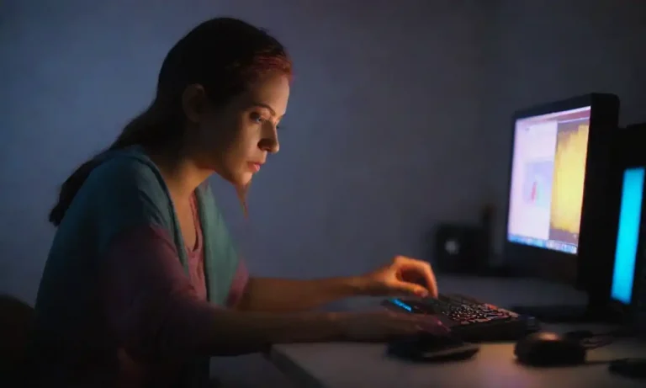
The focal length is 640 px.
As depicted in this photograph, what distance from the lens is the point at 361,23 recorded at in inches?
88.6

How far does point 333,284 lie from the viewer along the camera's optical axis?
135 cm

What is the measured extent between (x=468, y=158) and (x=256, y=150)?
136 centimetres

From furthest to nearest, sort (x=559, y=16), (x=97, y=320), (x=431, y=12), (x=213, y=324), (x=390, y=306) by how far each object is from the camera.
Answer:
1. (x=431, y=12)
2. (x=559, y=16)
3. (x=390, y=306)
4. (x=97, y=320)
5. (x=213, y=324)

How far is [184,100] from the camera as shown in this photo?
1.12 metres

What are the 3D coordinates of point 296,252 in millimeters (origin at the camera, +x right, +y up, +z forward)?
(-92, -202, 2232)

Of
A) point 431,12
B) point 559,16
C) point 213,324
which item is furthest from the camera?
point 431,12

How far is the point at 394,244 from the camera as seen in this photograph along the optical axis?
230 cm

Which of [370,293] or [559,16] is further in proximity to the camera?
[559,16]

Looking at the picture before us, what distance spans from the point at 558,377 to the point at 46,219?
5.66 ft

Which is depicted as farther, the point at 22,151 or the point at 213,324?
the point at 22,151

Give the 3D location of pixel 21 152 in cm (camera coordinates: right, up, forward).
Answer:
(-97, 13, 206)

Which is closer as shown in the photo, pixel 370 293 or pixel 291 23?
pixel 370 293

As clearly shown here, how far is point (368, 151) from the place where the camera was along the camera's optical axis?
2.27 meters

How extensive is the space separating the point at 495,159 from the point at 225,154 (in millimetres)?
1415

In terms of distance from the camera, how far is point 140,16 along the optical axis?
6.90ft

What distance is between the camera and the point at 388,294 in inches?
52.4

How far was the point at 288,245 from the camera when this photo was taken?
2223 millimetres

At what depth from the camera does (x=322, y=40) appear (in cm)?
221

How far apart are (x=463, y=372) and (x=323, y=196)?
4.60ft

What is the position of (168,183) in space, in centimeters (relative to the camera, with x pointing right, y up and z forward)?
(-28, 2, 115)

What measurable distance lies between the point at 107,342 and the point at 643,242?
90cm

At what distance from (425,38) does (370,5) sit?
228 mm
